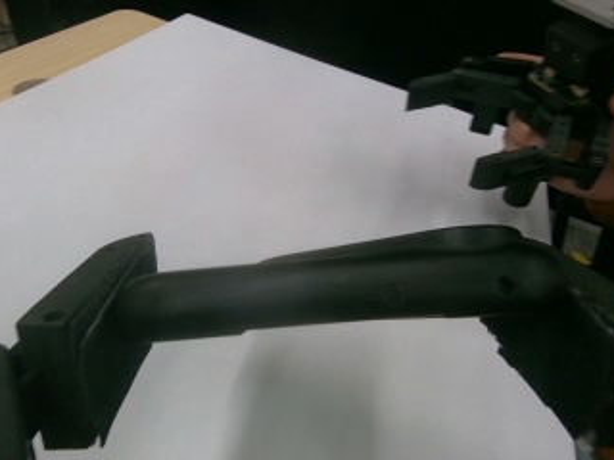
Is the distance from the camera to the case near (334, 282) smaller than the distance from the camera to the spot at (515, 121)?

Yes

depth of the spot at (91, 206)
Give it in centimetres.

The spot at (91, 206) sits about 29 cm away.

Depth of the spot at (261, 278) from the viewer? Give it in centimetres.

Roughly 7 cm from the viewpoint.

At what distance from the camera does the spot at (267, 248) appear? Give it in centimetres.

The camera is 31 cm from the spot at (267, 248).

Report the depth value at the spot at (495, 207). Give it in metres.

I'd say 0.41 m.

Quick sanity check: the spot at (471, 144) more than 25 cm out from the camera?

Yes

